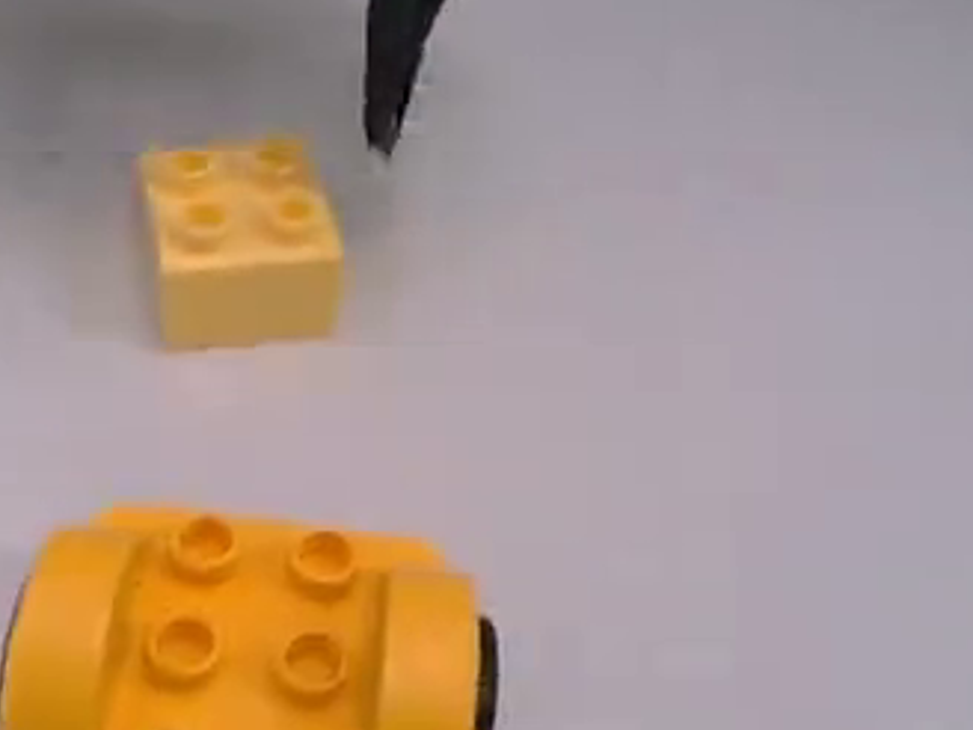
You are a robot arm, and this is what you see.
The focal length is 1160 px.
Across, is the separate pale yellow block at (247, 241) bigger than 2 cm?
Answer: yes
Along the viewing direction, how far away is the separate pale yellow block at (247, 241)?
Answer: Around 0.200 m.
